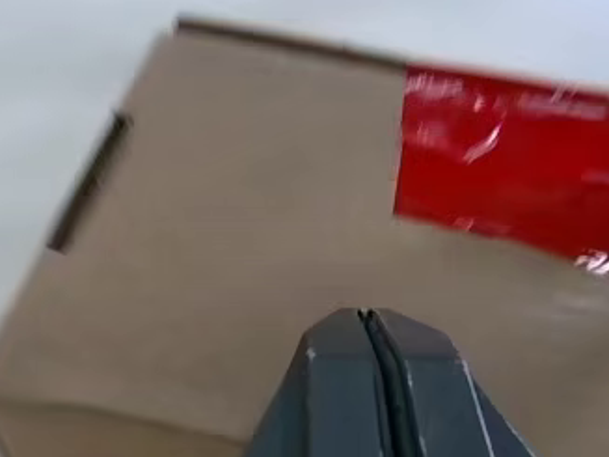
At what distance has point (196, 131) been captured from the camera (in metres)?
0.140

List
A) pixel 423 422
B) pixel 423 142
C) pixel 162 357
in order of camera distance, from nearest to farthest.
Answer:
pixel 423 422
pixel 162 357
pixel 423 142

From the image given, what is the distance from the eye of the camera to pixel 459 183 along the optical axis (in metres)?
0.135

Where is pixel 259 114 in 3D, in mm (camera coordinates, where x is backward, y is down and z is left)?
(-144, -22, 9)

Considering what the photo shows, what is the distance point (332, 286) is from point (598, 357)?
43 millimetres

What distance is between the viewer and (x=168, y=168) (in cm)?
13.3

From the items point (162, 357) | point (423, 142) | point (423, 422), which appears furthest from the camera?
point (423, 142)

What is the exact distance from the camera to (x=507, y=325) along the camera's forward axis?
11.4cm

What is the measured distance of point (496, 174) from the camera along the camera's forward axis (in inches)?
5.40

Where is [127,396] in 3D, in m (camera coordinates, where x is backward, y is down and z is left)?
(-0.100, 0.023, 0.025)

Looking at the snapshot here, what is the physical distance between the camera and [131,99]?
5.72 inches

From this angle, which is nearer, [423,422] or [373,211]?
[423,422]

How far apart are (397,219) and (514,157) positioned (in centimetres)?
2.9

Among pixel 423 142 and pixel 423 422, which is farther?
pixel 423 142

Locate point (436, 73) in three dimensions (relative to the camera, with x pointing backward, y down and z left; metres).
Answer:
(-0.154, -0.032, -0.027)

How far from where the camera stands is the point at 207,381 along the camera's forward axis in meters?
0.103

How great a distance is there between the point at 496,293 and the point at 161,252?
55mm

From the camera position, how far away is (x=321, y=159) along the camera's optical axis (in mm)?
137

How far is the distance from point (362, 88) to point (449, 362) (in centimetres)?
9.0

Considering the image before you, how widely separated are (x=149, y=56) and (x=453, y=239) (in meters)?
0.074

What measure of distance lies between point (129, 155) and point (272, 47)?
43 mm

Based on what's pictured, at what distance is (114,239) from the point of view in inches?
4.72

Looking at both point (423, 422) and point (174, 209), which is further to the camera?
point (174, 209)
